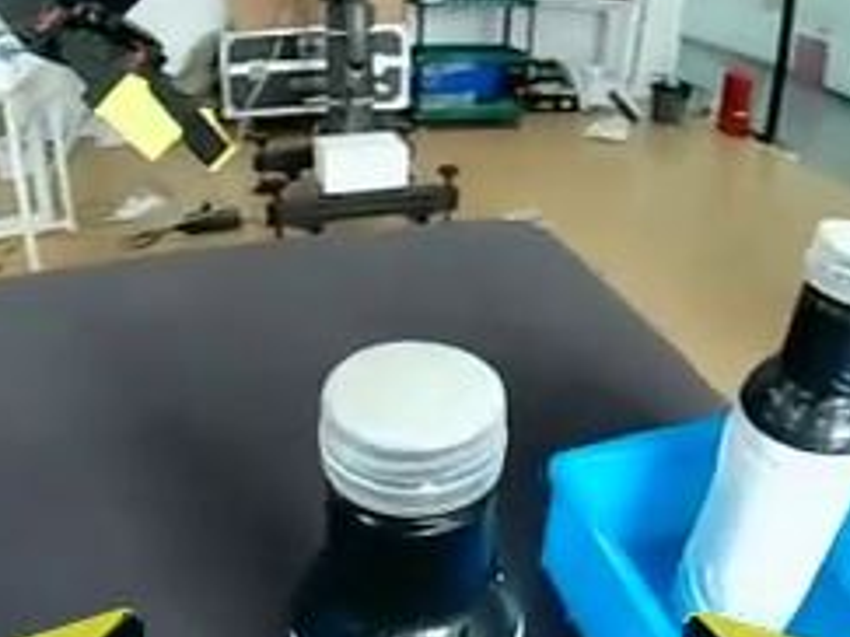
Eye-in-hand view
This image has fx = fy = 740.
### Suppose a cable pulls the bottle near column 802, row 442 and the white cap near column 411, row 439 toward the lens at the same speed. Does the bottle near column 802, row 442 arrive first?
No

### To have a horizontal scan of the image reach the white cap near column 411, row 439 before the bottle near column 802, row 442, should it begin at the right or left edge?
Left

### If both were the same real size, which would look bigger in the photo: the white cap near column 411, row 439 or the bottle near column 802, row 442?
The white cap

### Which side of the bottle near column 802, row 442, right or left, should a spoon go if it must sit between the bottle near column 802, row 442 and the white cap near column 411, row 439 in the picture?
Left

